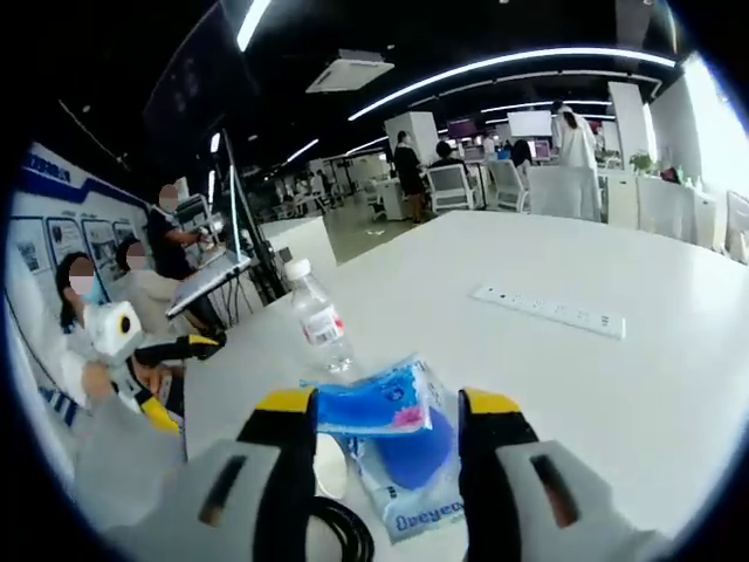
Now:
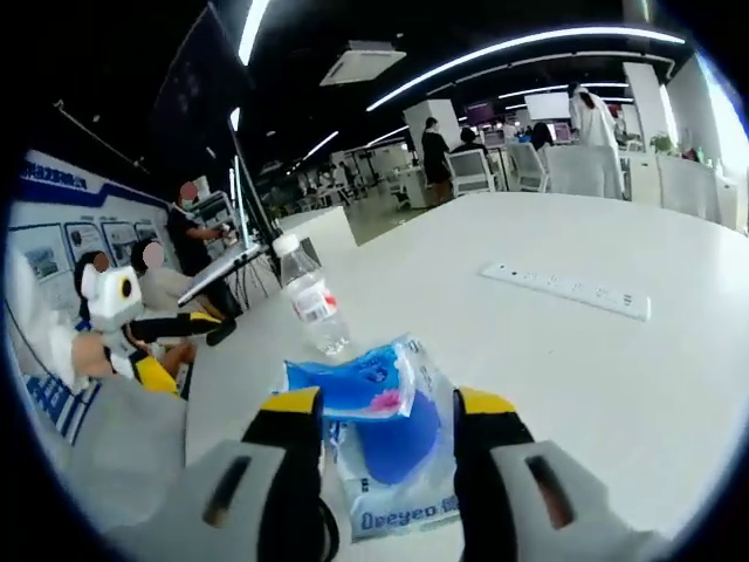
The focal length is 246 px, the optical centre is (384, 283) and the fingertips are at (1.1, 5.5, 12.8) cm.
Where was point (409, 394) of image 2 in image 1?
[428, 410]
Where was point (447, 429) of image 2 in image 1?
[455, 434]
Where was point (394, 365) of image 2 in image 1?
[412, 386]
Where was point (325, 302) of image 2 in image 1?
[335, 325]
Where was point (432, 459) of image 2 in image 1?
[450, 464]
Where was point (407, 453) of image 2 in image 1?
[427, 460]
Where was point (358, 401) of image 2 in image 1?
[380, 418]
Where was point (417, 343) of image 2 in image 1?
[423, 363]
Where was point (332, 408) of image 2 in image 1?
[360, 426]
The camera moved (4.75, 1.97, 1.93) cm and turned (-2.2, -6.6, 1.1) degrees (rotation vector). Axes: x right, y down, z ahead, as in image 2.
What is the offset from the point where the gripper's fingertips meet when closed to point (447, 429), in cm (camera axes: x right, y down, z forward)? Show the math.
Match in image 1: (455, 434)
Lens distortion: too large to triangulate
Estimated depth ~ 18.0 cm
Right of the camera ~ 5.4 cm
Down from the camera ~ 12.5 cm
Offset = (right, down, depth) - fingertips = (5.4, 12.5, 18.0) - (1.1, 5.5, 12.8) = (4.3, 7.0, 5.2) cm
Is that point where the fingertips would close? no
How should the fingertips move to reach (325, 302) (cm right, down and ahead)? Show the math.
Match in image 1: (335, 325)
Lens distortion: small
With the camera's turn undone = (335, 325) rotated by (2.2, 6.6, -1.1) degrees = (365, 315)
Parallax in x = 365 - 325 = 40 px
Pixels from centre = 365 - 384 = -19 px
Depth = (focal length * move right - pixels from centre * move ahead) / parallax = (246 * 4.75 - (-19) * 1.93) / 40 = (1168.5 - (-36.67)) / 40 = 1205.17 / 40 = 30.1 cm
Right of the camera ~ -7.4 cm
Down from the camera ~ 2.4 cm
Offset = (right, down, depth) - fingertips = (-7.4, 2.4, 30.1) - (1.1, 5.5, 12.8) = (-8.5, -3.1, 17.3) cm
Is that point where the fingertips would close? no
